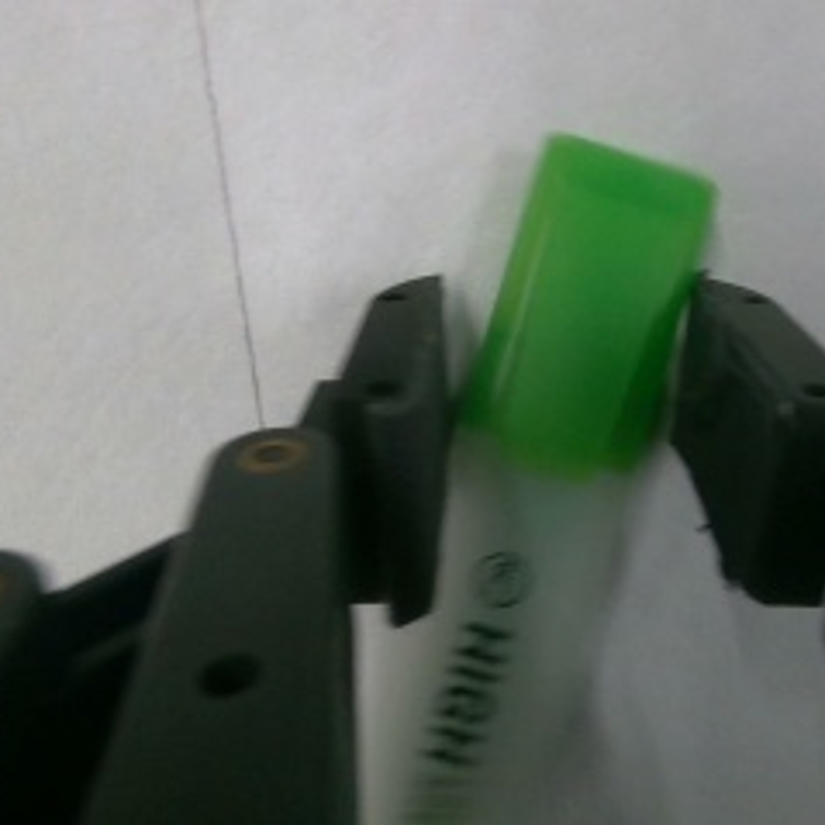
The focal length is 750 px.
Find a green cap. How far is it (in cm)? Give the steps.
Pixel: (585, 302)
Opposite edges: (545, 469), (640, 155)
Span in the image = √((640 - 545)² + (469 - 155)²) = 328 px
True span ≈ 4.3 cm
Depth = focal length · true span / span in the image = 750 · 4.3 / 328 = 9.8 cm
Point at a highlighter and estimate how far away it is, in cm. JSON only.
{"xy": [543, 519], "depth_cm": 9.7}
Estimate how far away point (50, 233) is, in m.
0.108
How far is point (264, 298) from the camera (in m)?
0.108
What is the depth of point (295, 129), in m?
0.107
